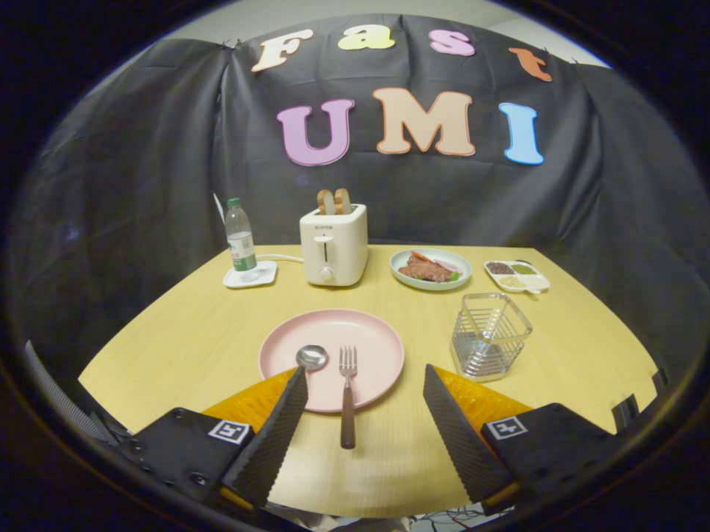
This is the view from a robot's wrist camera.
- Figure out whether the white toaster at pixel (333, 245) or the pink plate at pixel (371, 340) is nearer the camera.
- the pink plate
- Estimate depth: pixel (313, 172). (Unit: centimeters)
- 82.0 cm
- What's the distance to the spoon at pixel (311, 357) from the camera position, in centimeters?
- 32.4 cm
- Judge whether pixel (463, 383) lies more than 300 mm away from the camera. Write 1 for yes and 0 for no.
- 0
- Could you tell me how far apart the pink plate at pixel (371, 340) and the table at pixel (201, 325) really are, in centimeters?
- 34.8 cm
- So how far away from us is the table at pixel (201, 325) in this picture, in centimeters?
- 41.4 cm
